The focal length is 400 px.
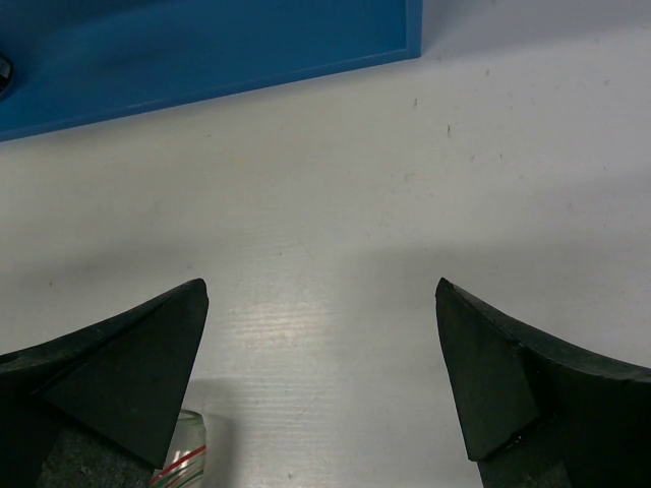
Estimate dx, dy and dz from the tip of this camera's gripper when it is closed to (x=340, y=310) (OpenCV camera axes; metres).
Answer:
(0.010, 0.029, 0.130)

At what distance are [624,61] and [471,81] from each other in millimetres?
112

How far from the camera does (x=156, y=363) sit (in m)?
0.108

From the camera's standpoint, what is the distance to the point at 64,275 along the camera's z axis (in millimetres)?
325

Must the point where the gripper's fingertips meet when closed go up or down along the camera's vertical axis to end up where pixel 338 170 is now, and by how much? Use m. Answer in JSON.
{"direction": "up", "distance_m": 0.074}

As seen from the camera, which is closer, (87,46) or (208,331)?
(208,331)

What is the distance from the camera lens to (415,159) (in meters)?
0.304

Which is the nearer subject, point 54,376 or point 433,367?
point 54,376

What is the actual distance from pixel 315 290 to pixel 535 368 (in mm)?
218

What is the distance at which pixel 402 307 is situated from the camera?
273 mm

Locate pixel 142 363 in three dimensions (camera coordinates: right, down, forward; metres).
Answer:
(-0.049, 0.031, 0.101)

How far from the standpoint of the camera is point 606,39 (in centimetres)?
30.8

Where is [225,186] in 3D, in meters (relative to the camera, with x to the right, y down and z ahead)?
(-0.088, -0.045, 0.325)

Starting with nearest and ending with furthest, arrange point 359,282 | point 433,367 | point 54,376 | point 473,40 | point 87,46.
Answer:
point 54,376
point 433,367
point 359,282
point 473,40
point 87,46

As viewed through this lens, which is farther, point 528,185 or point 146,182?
point 146,182

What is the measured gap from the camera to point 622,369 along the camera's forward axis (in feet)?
0.228

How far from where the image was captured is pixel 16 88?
385 millimetres

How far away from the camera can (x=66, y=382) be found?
73 millimetres

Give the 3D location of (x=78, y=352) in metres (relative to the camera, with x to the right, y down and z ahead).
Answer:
(-0.052, 0.022, 0.080)

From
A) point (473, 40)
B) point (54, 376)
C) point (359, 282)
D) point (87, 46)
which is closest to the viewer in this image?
point (54, 376)

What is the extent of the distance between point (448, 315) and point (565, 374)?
0.068 metres

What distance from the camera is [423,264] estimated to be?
0.915 feet

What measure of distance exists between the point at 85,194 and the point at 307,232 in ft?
0.671

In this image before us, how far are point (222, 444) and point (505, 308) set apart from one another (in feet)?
0.683

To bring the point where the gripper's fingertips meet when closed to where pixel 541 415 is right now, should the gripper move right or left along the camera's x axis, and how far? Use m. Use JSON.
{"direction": "right", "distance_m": 0.043}

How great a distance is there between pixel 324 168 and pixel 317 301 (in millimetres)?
105

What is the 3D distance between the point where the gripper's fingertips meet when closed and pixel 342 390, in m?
0.140
